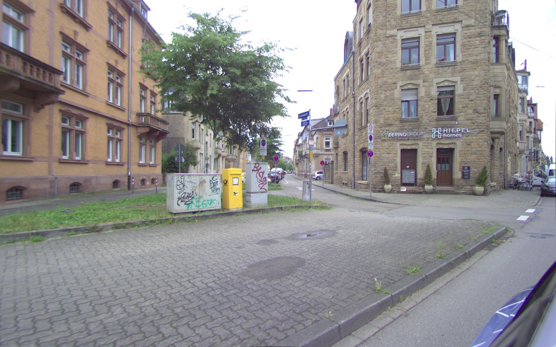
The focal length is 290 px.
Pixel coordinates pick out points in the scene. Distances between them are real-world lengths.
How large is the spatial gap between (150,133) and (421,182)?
832 inches

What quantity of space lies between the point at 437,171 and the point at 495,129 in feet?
15.6

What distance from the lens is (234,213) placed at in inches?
330

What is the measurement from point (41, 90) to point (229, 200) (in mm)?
10100

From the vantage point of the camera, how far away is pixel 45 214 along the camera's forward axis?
23.1 feet

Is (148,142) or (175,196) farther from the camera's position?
(148,142)

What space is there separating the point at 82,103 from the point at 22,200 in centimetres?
633

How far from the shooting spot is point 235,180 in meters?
8.98

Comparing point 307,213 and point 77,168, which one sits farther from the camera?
point 77,168

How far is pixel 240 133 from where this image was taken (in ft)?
46.9

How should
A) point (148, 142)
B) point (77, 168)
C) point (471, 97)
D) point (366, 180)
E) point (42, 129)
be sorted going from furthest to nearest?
1. point (148, 142)
2. point (366, 180)
3. point (471, 97)
4. point (77, 168)
5. point (42, 129)

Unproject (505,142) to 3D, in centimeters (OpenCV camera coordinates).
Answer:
(1970, -229, 2454)

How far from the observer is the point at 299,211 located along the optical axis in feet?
30.8

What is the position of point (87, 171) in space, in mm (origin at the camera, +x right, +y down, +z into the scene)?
(-10648, 61, 16336)

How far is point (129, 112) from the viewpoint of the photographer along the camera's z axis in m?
20.9

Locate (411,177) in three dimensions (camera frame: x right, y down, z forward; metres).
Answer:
(9.69, 0.53, 20.25)

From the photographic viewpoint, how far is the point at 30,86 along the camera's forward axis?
11.6 meters

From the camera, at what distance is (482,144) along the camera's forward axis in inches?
737

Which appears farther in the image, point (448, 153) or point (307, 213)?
point (448, 153)

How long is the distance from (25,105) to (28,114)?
16.0 inches

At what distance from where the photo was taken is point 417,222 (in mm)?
7993

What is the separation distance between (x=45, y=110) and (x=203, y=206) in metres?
10.4

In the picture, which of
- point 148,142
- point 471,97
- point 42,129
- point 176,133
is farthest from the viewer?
point 176,133
